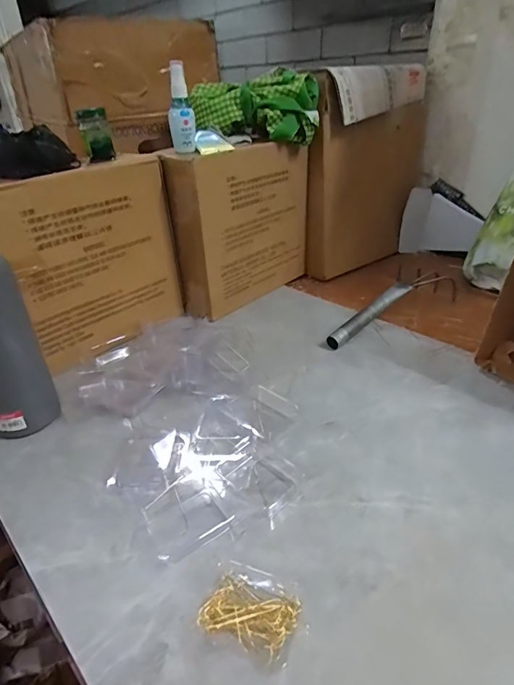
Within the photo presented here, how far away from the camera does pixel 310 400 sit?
56.5 centimetres

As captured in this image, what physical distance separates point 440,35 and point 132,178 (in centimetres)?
74.1

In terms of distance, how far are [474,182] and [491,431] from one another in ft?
2.192

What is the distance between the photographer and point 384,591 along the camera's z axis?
351mm

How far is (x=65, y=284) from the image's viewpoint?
61.8 centimetres

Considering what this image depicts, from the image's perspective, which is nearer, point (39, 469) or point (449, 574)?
point (449, 574)

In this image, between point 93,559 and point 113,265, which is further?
point 113,265

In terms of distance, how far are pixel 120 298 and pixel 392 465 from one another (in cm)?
47.9

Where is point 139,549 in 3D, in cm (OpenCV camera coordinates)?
(-10.9, 19.2, 39.6)

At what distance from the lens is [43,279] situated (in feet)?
1.932

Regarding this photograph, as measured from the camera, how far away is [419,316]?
0.788 meters

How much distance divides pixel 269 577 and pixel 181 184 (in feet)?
1.891

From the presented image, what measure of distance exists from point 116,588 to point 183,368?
0.914ft

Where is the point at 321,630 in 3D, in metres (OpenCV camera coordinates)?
(0.050, 0.220, 0.326)

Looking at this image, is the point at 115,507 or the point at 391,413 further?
the point at 391,413

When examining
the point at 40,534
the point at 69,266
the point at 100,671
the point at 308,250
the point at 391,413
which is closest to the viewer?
the point at 100,671

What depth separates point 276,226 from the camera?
827 mm

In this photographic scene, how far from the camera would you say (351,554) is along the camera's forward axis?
15.00 inches

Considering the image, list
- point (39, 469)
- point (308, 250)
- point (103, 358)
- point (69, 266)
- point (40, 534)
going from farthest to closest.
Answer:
point (308, 250)
point (103, 358)
point (69, 266)
point (39, 469)
point (40, 534)

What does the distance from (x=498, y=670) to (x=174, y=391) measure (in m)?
0.431

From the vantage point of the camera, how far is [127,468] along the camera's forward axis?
472 millimetres

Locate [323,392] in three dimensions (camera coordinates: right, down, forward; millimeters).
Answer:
(91, 67, 581)

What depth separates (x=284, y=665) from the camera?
1.006 feet
